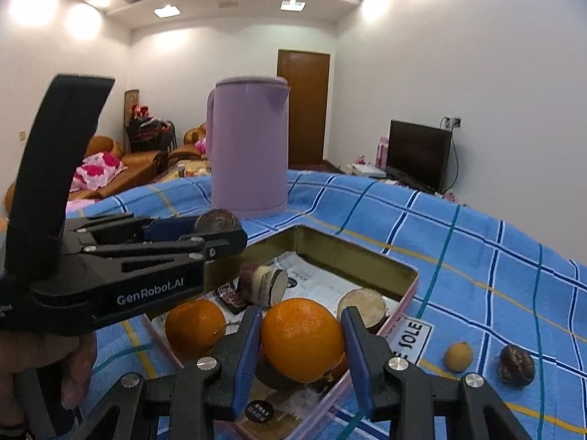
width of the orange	1.4 in
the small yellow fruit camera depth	6.6 in
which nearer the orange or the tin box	The orange
